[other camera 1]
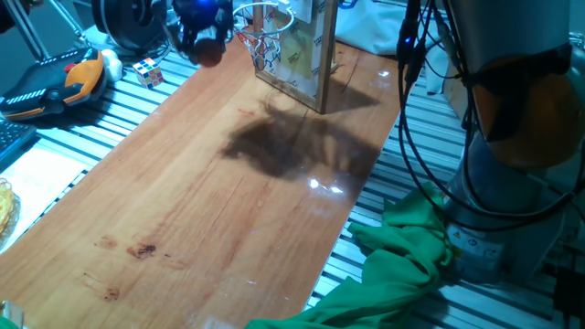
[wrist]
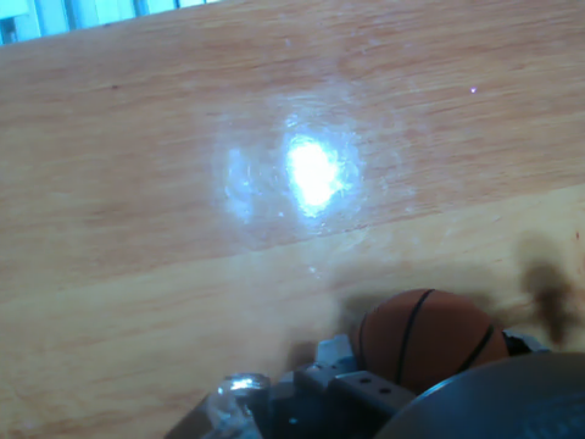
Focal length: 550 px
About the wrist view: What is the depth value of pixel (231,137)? 36.3 centimetres
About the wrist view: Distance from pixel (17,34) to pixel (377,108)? 24.0 centimetres
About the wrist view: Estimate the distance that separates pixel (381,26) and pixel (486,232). 15.1 centimetres
